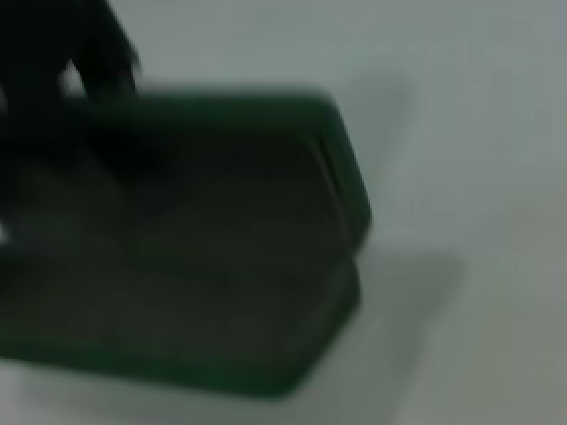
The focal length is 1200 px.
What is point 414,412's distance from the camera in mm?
426

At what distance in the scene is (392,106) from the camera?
1.929 feet

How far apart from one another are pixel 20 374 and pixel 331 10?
0.981ft

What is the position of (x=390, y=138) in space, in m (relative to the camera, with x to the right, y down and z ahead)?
(0.050, -0.035, 0.564)

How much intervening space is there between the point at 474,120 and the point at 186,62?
0.19 metres

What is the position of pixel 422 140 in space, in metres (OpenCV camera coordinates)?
(0.065, -0.034, 0.558)

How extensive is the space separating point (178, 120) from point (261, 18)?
325mm

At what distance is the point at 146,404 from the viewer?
463mm

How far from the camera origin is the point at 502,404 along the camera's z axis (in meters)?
0.42

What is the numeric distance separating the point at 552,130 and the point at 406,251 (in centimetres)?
9.8

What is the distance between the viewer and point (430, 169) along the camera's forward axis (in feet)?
1.76

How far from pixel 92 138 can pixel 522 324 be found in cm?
17.3

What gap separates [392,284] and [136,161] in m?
0.13

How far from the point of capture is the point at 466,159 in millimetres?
539

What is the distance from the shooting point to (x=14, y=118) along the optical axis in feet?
1.28

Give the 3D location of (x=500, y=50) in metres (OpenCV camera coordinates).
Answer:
(0.108, -0.081, 0.605)

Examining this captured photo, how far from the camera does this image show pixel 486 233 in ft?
1.62

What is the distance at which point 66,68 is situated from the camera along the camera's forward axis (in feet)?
1.31
